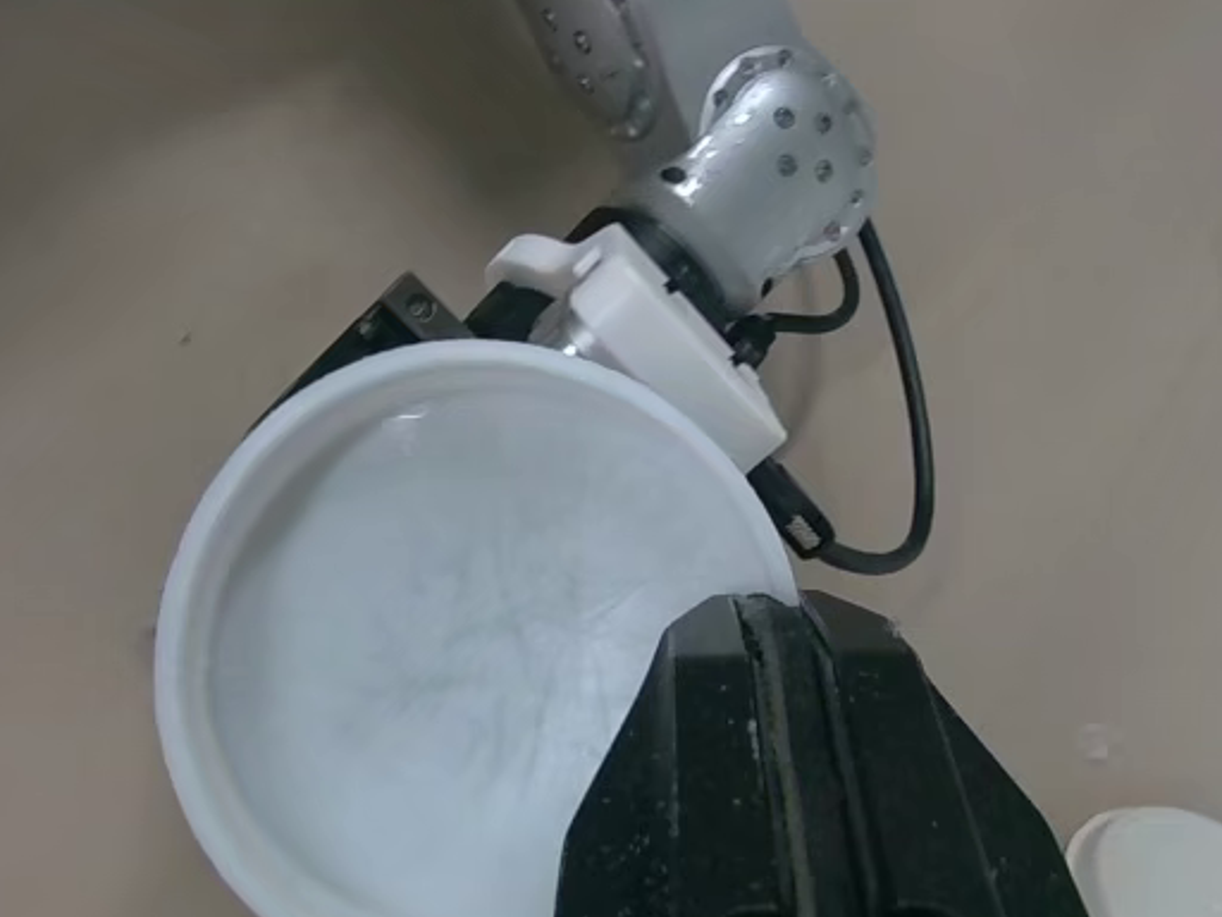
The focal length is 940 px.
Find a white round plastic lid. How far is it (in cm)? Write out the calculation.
Position in the image: (430, 579)
Edge pixels: (263, 915), (612, 373)
Apparent size = √((612 − 263)² + (915 − 373)²) = 645 px
True size ≈ 6.4 cm
Depth = focal length × true size ÷ apparent size = 940 × 6.4 ÷ 645 = 9.3 cm
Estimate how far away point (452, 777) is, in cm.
10.3
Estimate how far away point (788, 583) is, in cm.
10.3
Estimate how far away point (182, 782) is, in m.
0.088
